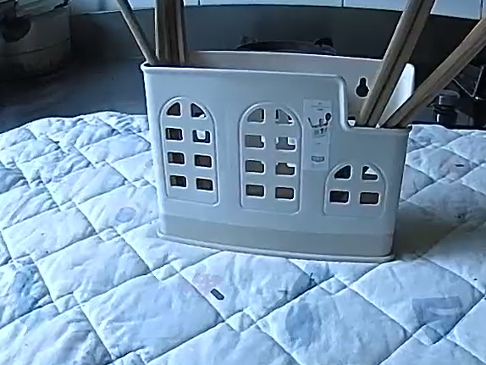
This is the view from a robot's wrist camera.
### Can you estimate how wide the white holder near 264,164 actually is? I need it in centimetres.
About 18.7cm.

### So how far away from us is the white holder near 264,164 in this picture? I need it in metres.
Roughly 0.369m from the viewpoint.

